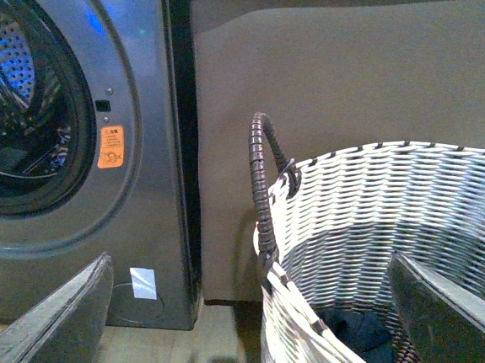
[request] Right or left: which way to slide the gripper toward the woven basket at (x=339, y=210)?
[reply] I'm going with right.
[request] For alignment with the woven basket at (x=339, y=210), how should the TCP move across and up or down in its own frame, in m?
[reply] Go 0.16 m right and 0.18 m down.
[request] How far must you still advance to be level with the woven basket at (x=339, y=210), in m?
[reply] It's 0.29 m.
